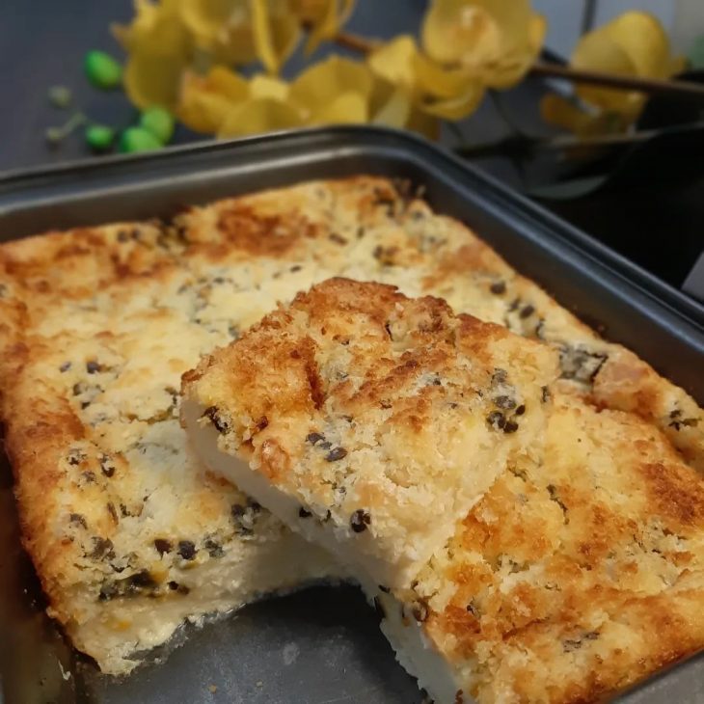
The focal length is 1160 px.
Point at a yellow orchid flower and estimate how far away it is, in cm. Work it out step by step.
Position in the image: (277, 98)
Endpoints: (176, 110), (373, 91)
Size in pixels = √((373 - 176)² + (110 - 91)²) = 198 px
True size ≈ 8.0 cm
Distance = focal length · true size / size in pixels = 1160 · 8.0 / 198 = 46.9 cm
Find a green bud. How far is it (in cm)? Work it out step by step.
Position in the image: (138, 141)
Endpoints: (120, 140), (160, 142)
Size in pixels = √((160 - 120)² + (142 - 140)²) = 40 px
True size ≈ 1.8 cm
Distance = focal length · true size / size in pixels = 1160 · 1.8 / 40 = 52.2 cm
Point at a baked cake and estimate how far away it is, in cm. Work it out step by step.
Position in the image: (369, 418)
Endpoints: (184, 420), (543, 415)
Size in pixels = √((543 - 184)² + (420 - 415)²) = 359 px
True size ≈ 10.4 cm
Distance = focal length · true size / size in pixels = 1160 · 10.4 / 359 = 33.6 cm
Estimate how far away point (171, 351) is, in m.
0.38
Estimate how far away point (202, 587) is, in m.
0.35
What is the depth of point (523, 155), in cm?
51.4
